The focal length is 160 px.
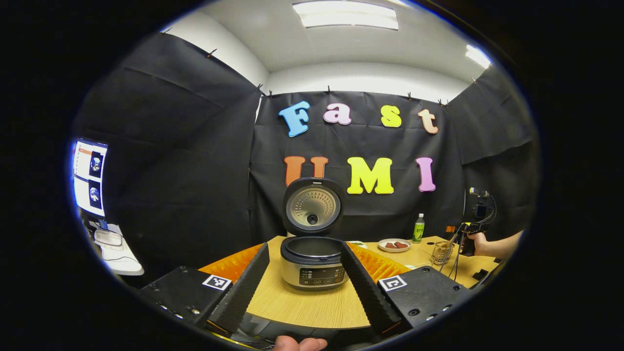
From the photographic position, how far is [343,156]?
1063 millimetres

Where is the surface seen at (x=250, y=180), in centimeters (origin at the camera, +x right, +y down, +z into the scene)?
(-44.4, 1.8, 108.9)

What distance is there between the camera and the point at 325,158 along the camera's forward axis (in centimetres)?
107.8

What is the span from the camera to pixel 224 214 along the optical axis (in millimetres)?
861

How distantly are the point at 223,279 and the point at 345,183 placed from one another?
1.011m

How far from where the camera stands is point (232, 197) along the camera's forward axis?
927mm

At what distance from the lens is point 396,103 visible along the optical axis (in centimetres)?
102.0

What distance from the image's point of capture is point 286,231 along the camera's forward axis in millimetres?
1059

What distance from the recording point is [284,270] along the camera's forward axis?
0.345 metres

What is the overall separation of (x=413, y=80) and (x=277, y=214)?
2.338m

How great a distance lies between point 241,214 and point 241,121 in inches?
29.69

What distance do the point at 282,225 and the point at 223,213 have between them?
43.0 cm

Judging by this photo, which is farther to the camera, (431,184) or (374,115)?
(374,115)

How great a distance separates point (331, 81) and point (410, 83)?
1048mm

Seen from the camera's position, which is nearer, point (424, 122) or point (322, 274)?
point (322, 274)

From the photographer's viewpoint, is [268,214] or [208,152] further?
[268,214]

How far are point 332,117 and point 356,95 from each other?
336 mm

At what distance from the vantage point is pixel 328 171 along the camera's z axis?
41.82 inches

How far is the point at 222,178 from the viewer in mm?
860

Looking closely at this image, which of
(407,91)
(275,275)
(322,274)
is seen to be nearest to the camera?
(322,274)

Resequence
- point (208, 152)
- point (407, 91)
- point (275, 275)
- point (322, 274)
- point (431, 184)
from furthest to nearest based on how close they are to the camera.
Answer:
point (407, 91) → point (431, 184) → point (208, 152) → point (275, 275) → point (322, 274)

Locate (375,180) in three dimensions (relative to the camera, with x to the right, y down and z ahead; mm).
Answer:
(438, 17, 1000)

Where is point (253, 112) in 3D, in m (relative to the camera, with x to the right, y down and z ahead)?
(-0.460, -0.594, 1.091)
